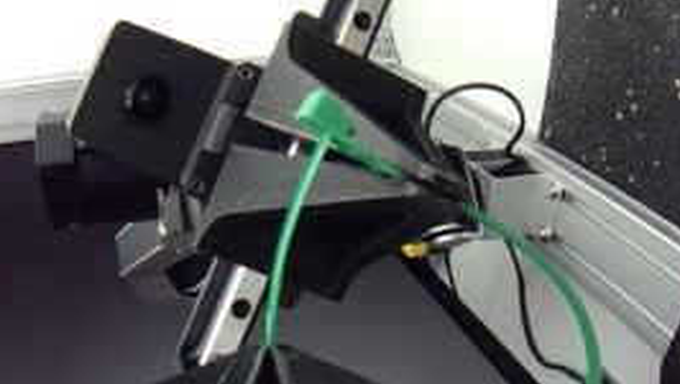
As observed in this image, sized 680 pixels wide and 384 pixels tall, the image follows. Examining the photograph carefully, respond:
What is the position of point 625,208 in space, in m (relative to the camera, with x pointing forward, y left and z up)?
(0.401, -0.215, -0.011)

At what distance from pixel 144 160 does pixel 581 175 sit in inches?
14.82

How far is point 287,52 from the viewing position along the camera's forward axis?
15.5 centimetres

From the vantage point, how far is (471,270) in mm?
673

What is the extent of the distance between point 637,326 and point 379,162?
371mm

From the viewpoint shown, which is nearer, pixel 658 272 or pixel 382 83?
pixel 382 83

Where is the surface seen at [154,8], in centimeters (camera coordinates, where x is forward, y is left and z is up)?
(71.1, 23.9, 24.3)

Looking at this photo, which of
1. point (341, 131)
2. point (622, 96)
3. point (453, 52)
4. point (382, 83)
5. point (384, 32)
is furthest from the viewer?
point (384, 32)

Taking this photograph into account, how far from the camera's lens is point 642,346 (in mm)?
413

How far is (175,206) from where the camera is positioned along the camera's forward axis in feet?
0.77

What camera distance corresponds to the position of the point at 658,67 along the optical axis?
1.230 ft

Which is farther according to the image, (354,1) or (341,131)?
(354,1)

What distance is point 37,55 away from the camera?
26.50 inches

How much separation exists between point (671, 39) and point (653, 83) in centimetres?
3.6

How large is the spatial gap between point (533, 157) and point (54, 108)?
1.861ft

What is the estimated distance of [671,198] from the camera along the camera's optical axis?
379 millimetres

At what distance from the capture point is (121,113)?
18.2 centimetres

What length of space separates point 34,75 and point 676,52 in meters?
0.72

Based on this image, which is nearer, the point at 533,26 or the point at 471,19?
the point at 533,26

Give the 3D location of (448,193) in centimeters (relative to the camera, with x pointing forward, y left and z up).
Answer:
(10.4, -2.0, 0.0)

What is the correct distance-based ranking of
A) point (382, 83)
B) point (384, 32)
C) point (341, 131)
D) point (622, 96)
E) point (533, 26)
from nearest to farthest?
point (341, 131), point (382, 83), point (622, 96), point (533, 26), point (384, 32)

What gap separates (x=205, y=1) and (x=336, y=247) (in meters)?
0.65

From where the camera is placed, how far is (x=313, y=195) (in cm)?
12.3
